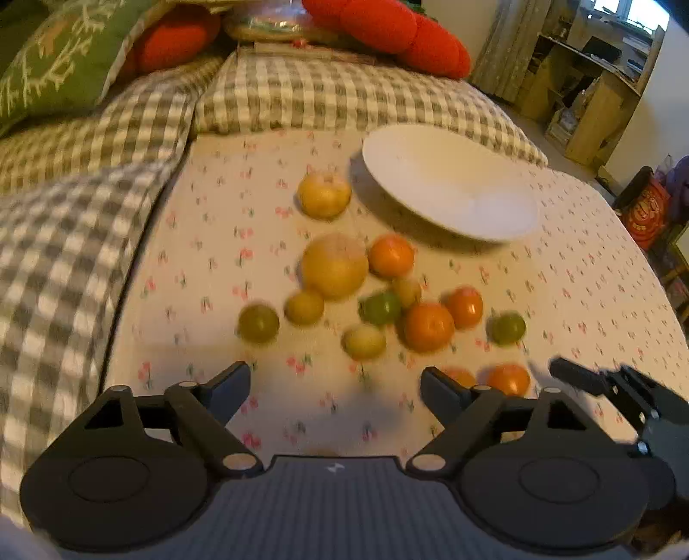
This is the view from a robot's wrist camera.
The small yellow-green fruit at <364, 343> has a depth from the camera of 8.6 inches.
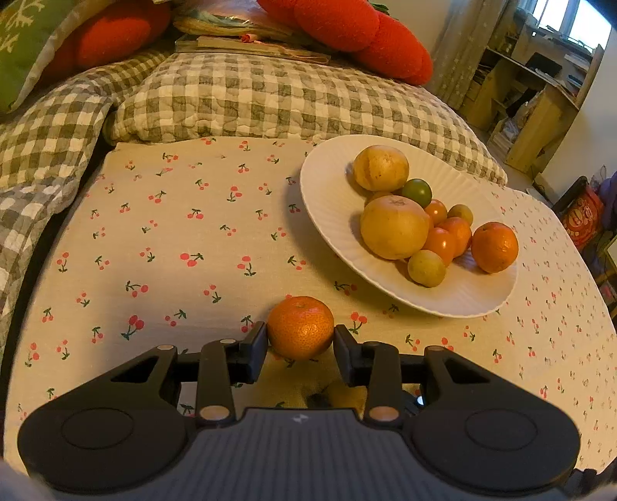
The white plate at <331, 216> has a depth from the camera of 8.3 inches.
